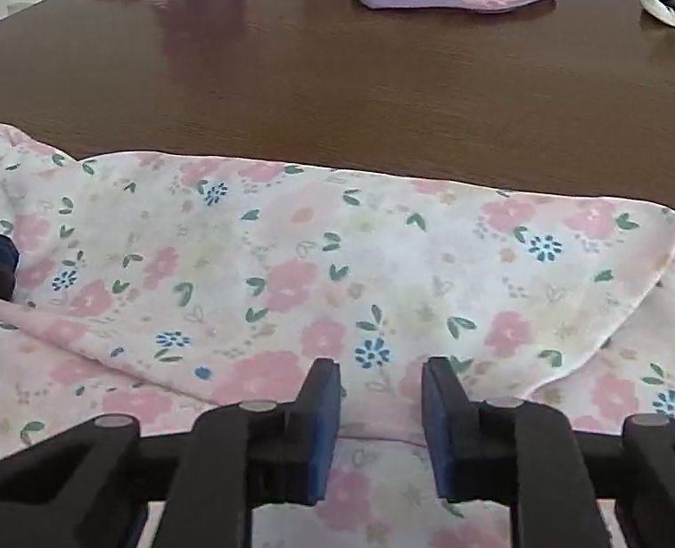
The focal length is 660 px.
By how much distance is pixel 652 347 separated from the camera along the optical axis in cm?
17.7

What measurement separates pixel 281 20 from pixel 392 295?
31.3 centimetres

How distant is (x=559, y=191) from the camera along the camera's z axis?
0.25 m

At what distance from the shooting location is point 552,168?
0.26 m

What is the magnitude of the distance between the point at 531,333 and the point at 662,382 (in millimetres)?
40

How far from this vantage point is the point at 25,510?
6.5 cm

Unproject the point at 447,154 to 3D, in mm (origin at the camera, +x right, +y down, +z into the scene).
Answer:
(46, -50, 276)

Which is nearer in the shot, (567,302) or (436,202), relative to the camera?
(567,302)

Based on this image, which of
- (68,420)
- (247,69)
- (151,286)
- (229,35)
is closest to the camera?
(68,420)

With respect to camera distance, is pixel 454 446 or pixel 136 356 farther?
pixel 136 356

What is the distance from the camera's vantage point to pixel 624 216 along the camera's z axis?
20.6 cm

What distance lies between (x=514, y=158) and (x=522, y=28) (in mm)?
173

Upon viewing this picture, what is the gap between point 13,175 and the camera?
0.846ft

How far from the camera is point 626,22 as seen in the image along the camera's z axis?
1.300ft

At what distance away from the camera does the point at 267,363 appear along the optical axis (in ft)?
0.60

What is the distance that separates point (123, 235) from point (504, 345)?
14.1 centimetres

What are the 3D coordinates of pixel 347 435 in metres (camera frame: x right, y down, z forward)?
(0.002, 0.040, 0.163)

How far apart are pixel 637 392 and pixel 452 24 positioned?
1.018 feet

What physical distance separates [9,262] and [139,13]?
1.153 feet

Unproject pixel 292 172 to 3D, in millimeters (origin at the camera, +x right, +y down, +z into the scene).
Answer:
(-17, -37, 241)

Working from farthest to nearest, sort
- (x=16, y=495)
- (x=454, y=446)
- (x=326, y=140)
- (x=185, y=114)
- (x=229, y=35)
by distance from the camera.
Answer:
(x=229, y=35) → (x=185, y=114) → (x=326, y=140) → (x=454, y=446) → (x=16, y=495)

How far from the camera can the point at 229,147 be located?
29.8 centimetres

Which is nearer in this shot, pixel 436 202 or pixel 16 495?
pixel 16 495
